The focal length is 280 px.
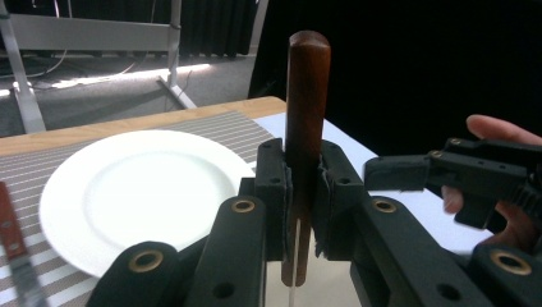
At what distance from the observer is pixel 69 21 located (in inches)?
51.28

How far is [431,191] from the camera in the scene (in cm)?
52.5

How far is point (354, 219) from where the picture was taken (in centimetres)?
7.6

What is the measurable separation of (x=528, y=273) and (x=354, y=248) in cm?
3.8

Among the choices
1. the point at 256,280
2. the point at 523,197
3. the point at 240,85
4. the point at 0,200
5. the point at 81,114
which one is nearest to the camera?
the point at 256,280

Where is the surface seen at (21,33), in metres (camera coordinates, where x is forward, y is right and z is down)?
(1.234, -1.117, -0.537)

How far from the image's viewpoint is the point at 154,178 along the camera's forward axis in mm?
337

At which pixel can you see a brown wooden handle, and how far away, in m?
(307,120), 0.083 m

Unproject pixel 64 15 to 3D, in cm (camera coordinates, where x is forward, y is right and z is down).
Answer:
(143.0, -107.2, -71.7)

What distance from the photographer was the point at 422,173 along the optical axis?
0.174m

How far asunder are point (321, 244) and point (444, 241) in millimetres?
395

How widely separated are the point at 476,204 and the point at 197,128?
39.4 cm

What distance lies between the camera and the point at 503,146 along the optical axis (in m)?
0.170

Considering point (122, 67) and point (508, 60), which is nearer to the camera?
point (508, 60)

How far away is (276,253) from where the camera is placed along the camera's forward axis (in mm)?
83

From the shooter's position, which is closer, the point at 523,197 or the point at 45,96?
the point at 523,197

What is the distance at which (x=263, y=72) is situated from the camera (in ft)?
5.159

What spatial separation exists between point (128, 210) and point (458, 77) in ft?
2.677
